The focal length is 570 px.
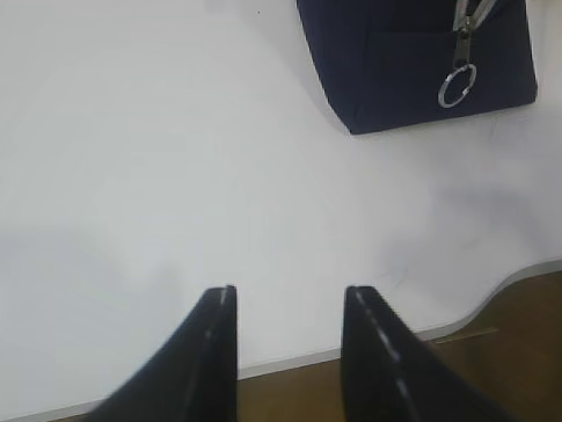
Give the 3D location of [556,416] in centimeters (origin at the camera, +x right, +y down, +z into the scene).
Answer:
(44.1, 32.8, 94.3)

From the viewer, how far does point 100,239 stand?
15.35 inches

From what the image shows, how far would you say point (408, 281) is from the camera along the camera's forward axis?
351mm

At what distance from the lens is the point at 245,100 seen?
455mm

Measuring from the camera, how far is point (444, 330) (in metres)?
0.335

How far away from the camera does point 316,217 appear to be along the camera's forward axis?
1.261 feet

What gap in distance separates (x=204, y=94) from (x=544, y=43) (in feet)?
0.915

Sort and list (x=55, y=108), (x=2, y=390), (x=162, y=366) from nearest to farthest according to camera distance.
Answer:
(x=162, y=366) → (x=2, y=390) → (x=55, y=108)

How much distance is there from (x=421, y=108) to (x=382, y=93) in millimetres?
32

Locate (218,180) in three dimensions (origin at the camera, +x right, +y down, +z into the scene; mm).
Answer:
(-45, -22, 410)

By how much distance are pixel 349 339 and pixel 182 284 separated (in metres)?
0.268

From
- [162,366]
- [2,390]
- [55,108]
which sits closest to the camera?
[162,366]

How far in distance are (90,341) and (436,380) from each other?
303mm

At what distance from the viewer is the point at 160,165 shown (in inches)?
16.64

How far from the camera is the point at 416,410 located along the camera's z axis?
7.6 centimetres

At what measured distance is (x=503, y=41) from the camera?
14.39 inches

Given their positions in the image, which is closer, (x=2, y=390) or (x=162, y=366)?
(x=162, y=366)

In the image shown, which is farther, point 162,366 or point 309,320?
point 309,320

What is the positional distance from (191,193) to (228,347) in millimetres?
305

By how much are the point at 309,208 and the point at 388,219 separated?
53 mm

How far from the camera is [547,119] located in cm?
41.4

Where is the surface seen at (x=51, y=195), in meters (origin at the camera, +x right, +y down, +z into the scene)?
(-0.167, -0.012, 0.416)
